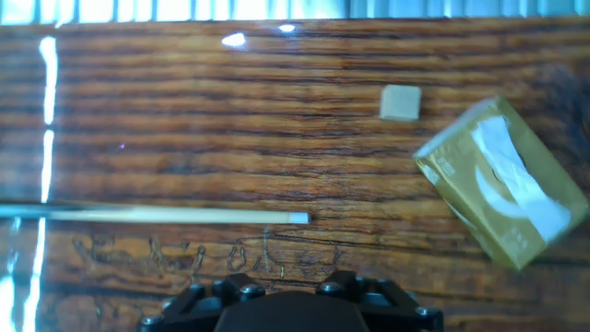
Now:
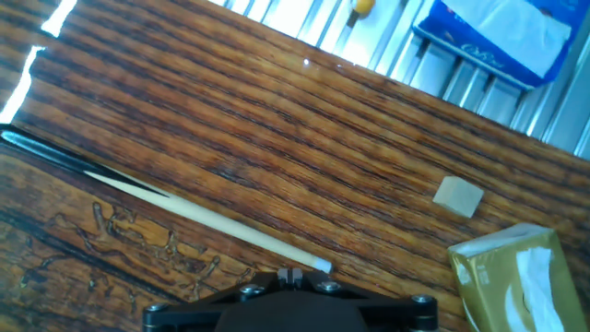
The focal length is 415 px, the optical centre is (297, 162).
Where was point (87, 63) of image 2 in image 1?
[16, 120]
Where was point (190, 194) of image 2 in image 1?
[154, 200]
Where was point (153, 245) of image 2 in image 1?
[139, 258]
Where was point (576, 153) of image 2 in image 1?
[505, 13]
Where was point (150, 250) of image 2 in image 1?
[139, 263]
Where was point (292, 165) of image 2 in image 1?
[237, 137]
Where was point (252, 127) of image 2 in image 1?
[185, 118]
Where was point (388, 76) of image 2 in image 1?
[290, 17]
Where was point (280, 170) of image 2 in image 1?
[228, 146]
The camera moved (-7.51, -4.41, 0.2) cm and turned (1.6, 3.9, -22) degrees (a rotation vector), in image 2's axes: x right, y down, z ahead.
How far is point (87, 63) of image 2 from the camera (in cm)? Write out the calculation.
In image 1: (16, 120)
Lens distortion: small
Without the rotation = (16, 120) rotated by (-1.6, -3.9, 22) degrees = (12, 18)
Shift in x = 12 - 87 = -75 px
Pixels from centre = 12 - 297 = -285 px
Depth = (focal length * move right - pixels from centre * move ahead) / shift = (415 * (-7.51) - (-285) * 0.2) / (-75) = (-3116.65 - (-57)) / (-75) = -3059.65 / (-75) = 40.8 cm
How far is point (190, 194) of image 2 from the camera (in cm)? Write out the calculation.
In image 1: (154, 200)
Lens distortion: small
Without the rotation = (154, 200) rotated by (-1.6, -3.9, 22) degrees = (116, 149)
Shift in x = 116 - 190 = -74 px
Pixels from centre = 116 - 297 = -181 px
Depth = (focal length * move right - pixels from centre * move ahead) / shift = (415 * (-7.51) - (-181) * 0.2) / (-74) = (-3116.65 - (-36.2)) / (-74) = -3080.45 / (-74) = 41.6 cm
